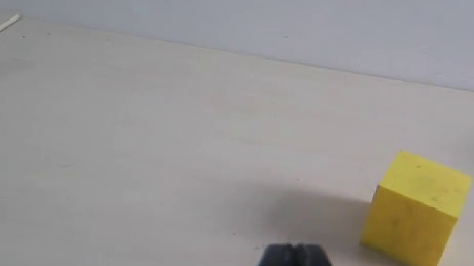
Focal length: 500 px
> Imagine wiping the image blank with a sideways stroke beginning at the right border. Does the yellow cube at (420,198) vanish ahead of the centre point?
yes
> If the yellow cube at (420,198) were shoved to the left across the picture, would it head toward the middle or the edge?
the middle
